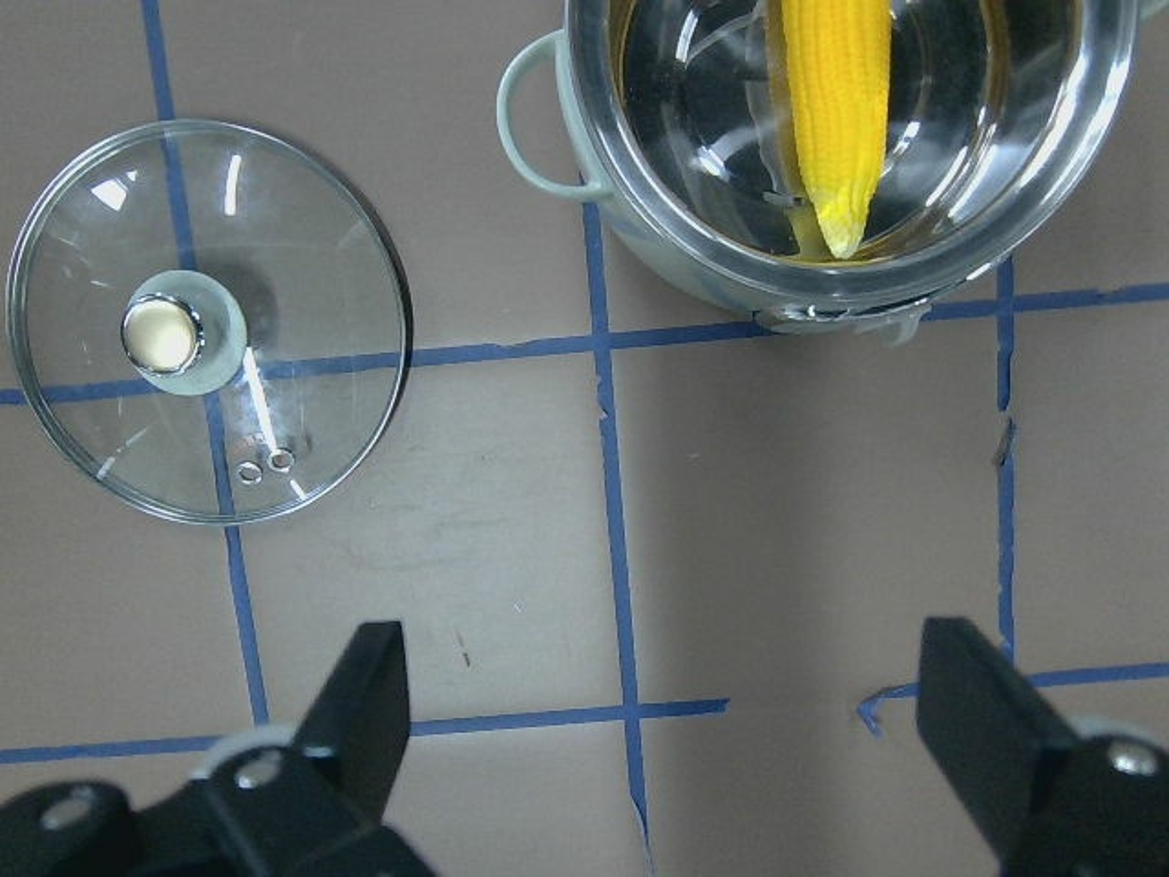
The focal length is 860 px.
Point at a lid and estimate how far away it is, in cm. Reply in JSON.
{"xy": [209, 327], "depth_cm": 46.4}
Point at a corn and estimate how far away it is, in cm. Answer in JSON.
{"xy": [837, 41], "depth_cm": 38.8}
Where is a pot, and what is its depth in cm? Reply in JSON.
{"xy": [1005, 90], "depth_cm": 39.9}
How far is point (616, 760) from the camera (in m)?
0.548
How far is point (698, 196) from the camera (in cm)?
43.4
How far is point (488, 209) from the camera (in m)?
0.494
